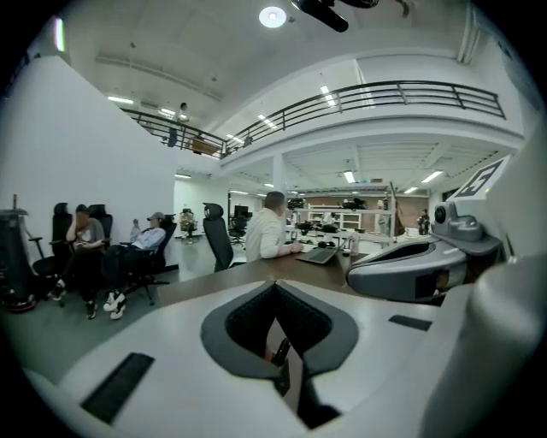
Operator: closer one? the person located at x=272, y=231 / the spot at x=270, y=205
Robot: It's the person located at x=272, y=231.
